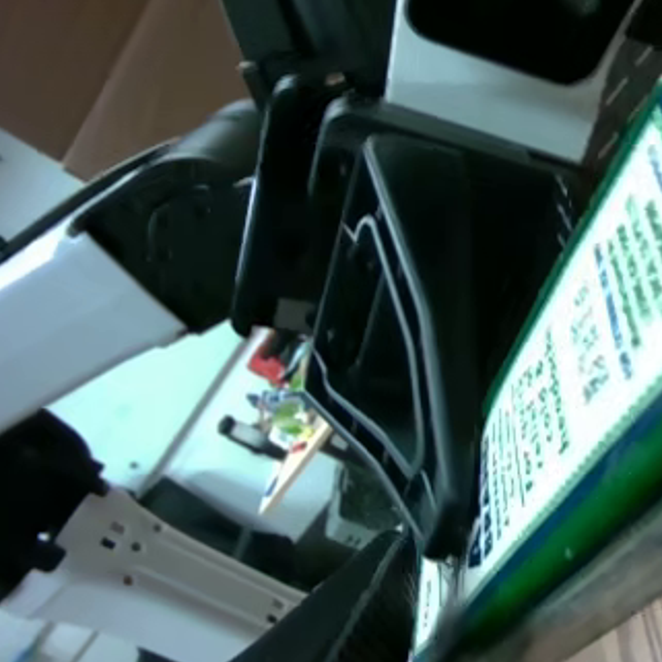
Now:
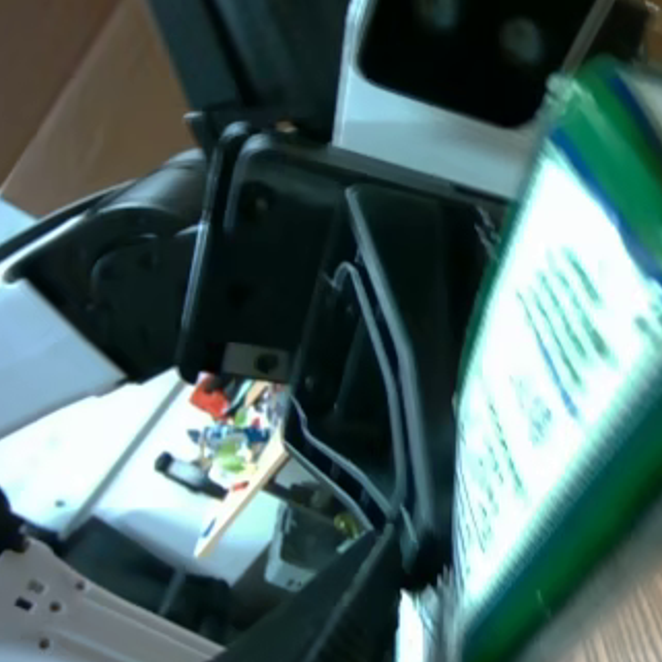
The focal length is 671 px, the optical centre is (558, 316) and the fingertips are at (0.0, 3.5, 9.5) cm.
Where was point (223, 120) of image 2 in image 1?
[276, 72]
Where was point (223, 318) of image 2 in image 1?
[274, 272]
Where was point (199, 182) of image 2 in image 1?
[250, 135]
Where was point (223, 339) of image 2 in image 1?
[275, 293]
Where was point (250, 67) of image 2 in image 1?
[303, 15]
